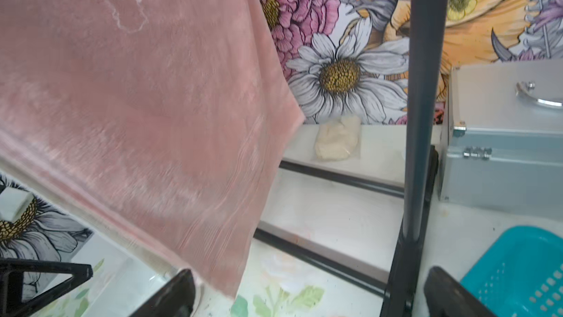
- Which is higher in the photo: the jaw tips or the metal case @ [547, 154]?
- the metal case @ [547, 154]
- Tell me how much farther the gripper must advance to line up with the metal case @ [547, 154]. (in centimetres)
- 19.1 cm
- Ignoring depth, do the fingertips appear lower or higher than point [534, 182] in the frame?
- lower
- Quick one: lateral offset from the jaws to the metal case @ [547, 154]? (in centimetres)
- right by 29.2 cm
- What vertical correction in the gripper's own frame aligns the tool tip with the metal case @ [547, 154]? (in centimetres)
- down by 5.0 cm
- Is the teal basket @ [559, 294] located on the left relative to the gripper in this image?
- no
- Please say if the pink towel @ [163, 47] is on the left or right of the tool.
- left
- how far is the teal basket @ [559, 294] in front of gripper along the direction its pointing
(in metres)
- 0.104 m
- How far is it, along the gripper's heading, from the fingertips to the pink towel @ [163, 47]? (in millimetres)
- 189 mm
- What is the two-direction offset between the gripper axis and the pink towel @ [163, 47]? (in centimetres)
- left by 15.0 cm, up by 6.4 cm
